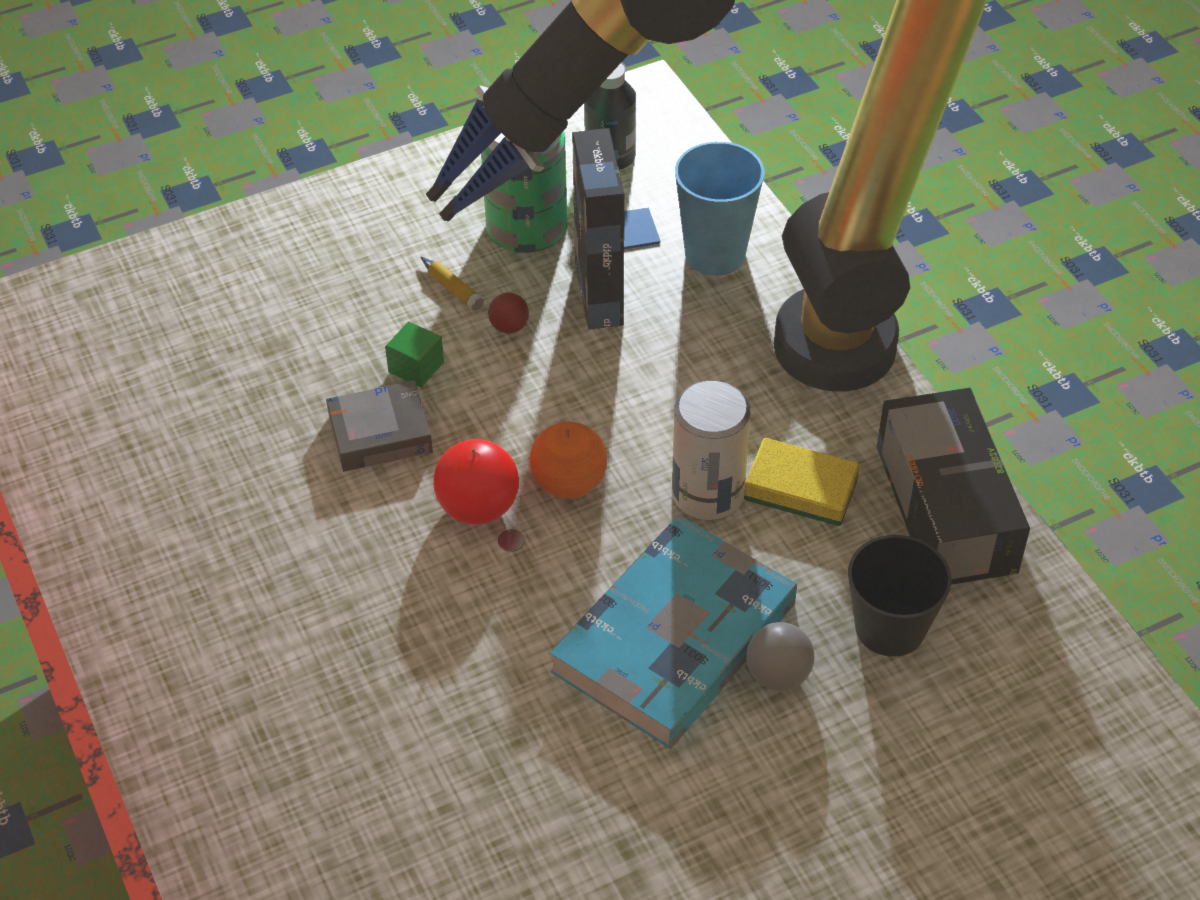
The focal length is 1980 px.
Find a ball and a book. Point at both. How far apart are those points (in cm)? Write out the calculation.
Ball: pixel (780, 656), depth ≈ 162.5 cm
Book: pixel (672, 630), depth ≈ 166.9 cm
Offset in the image plane ≈ 8.9 cm
Depth offset = 166.9 − 162.5 = 4.4 cm
Distance = √(offset in the image plane² + depth offset²) = √(8.9² + 4.4²) = 9.9 cm
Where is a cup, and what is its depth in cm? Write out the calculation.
Location: (717, 220)
Opposite edges: (719, 141), (719, 275)
Apparent size = 275 − 141 = 134 px
True size ≈ 13.2 cm
Depth = focal length × true size ÷ apparent size = 1980 × 13.2 ÷ 134 = 195.0 cm
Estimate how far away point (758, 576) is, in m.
1.704
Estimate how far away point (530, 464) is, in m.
1.780
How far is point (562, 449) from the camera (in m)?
1.755
